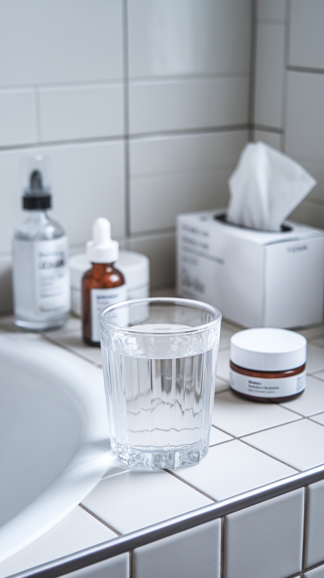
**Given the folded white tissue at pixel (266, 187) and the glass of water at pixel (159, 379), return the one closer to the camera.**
The glass of water.

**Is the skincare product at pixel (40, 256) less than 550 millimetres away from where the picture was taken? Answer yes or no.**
No.

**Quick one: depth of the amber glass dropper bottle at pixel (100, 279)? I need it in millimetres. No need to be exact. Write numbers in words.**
Eight hundred twenty-nine millimetres.

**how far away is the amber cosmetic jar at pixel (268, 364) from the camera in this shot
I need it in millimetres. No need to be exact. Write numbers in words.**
Seven hundred forty-five millimetres.

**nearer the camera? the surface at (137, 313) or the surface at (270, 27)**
The surface at (137, 313).

